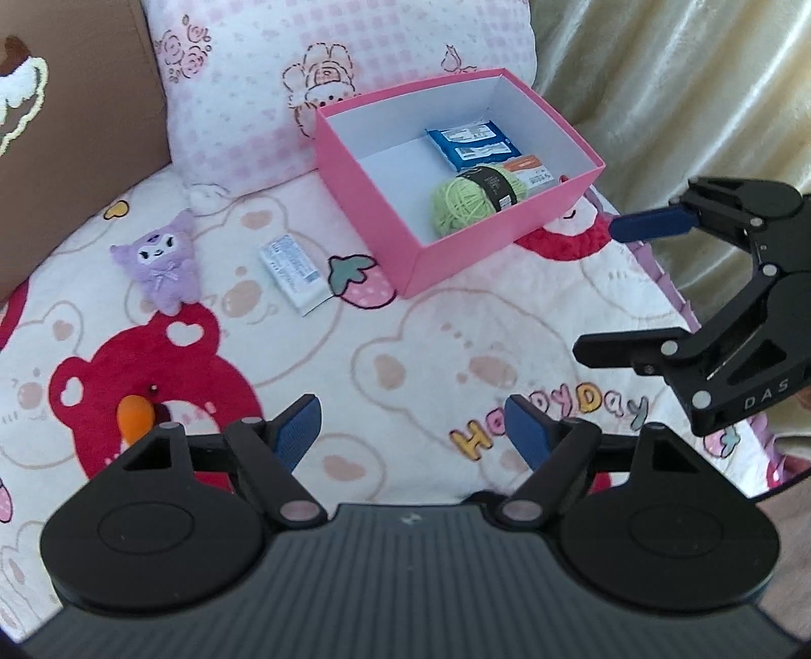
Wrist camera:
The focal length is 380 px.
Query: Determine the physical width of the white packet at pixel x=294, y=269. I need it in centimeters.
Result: 4.4 cm.
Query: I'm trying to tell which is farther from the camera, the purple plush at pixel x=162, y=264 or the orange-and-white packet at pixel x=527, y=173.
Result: The orange-and-white packet.
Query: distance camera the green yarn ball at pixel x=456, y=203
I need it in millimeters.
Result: 382 mm.
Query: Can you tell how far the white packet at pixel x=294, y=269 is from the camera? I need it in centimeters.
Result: 38.1 cm.
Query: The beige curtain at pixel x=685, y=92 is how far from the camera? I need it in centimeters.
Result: 47.8 cm.
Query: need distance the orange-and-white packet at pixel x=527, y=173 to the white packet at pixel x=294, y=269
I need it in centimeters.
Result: 32.4 cm.
